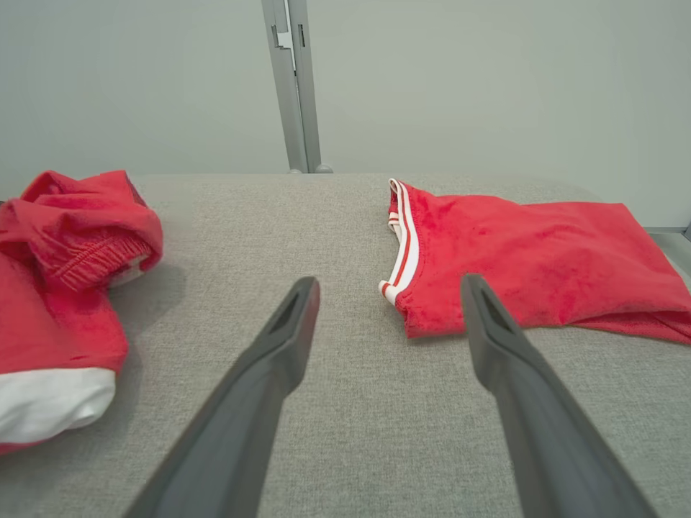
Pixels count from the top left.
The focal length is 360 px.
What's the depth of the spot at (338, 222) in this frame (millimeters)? about 341 millimeters
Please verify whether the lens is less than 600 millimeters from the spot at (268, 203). yep
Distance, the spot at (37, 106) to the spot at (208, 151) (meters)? about 0.337 meters
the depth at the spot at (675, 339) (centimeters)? about 21.9 centimeters
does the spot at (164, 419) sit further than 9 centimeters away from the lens yep
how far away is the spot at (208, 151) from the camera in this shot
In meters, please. about 0.752 meters
